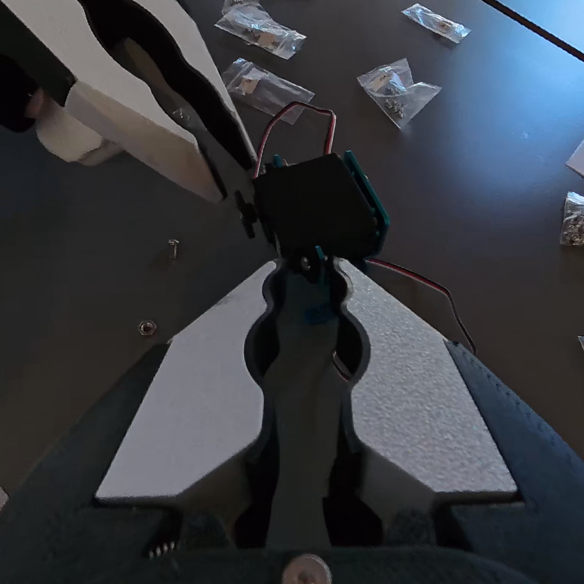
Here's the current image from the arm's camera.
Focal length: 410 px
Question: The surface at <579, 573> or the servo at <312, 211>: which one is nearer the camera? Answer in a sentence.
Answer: The surface at <579, 573> is nearer the lens.

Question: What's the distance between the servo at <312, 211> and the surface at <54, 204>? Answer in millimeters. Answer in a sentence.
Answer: That's roughly 138 mm.

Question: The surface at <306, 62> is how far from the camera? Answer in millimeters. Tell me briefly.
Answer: Close to 322 mm.

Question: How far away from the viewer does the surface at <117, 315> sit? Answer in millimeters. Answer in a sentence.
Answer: I'd estimate 189 mm.

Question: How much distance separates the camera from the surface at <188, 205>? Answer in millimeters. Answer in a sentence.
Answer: It's about 229 mm away.

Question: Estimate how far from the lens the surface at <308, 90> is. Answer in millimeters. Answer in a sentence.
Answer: It's roughly 304 mm from the lens.

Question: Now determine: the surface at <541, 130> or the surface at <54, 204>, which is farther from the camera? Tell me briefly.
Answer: Looks like the surface at <541, 130>.

